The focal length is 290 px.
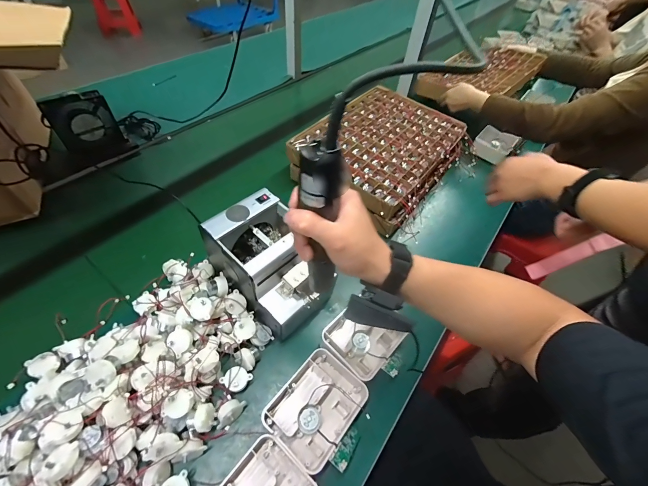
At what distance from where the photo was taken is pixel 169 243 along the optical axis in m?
0.60

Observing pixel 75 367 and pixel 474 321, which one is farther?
pixel 75 367

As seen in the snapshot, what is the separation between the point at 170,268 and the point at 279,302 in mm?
212

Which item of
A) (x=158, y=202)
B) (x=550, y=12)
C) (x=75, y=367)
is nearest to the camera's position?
(x=75, y=367)

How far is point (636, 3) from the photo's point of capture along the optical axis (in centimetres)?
131.3

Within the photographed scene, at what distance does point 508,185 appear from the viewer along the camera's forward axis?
503mm

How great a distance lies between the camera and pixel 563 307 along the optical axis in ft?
1.03

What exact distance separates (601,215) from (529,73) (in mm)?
793

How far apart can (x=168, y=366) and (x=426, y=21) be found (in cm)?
90.9

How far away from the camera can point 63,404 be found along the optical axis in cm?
34.9

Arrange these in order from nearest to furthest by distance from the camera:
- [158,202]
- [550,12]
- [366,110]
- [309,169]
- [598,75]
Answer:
[309,169], [158,202], [366,110], [598,75], [550,12]

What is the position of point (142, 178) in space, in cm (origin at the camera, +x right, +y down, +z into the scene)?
(-50.3, -18.0, 79.1)

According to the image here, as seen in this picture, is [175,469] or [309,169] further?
[175,469]

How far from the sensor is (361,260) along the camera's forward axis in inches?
11.25

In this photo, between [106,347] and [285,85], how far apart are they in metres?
0.97

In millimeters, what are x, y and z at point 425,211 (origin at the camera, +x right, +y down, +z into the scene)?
(246, -76, 690)

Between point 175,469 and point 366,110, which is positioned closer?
point 175,469

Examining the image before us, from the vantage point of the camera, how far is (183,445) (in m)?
0.35

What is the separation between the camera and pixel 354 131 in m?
0.70

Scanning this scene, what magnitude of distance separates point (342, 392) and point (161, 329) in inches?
11.25

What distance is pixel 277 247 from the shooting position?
41.3 cm

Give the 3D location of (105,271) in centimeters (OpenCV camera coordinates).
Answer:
(-40.9, 5.3, 53.4)

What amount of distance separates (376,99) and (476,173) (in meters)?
0.35
